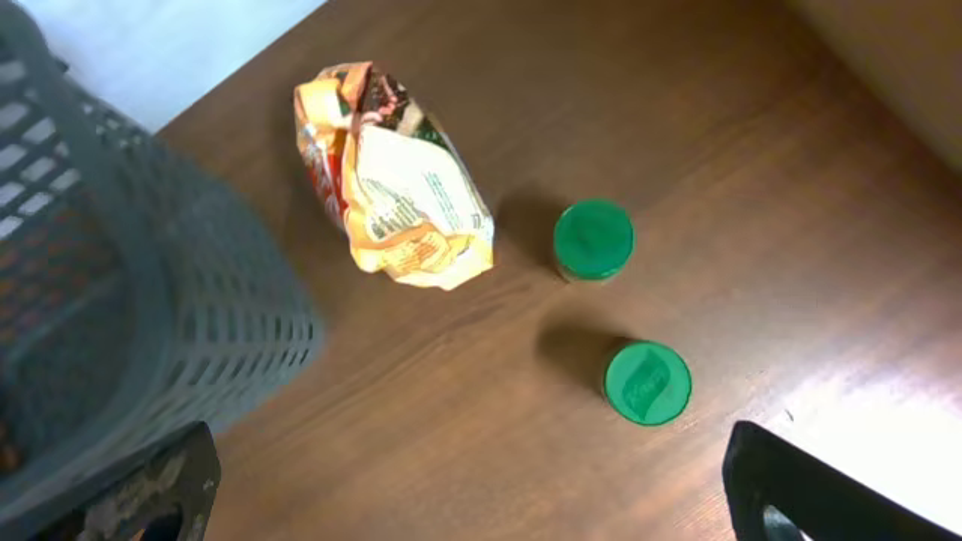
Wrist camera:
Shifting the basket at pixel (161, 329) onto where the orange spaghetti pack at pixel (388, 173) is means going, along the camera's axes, 8.2 cm to the right, 10.9 cm up and 16.6 cm forward.
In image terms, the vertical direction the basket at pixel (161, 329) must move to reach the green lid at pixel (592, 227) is up.
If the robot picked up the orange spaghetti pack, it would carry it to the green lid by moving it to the right in the frame.
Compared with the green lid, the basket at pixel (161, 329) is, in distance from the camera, closer.
